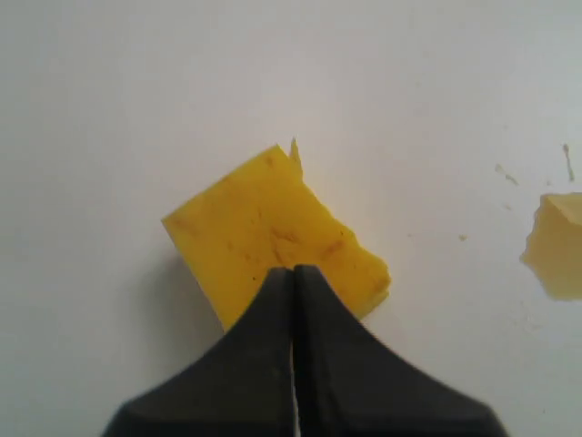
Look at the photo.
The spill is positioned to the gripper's right.
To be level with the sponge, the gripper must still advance 158 millimetres.
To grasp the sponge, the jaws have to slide left.
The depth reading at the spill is 310 millimetres.
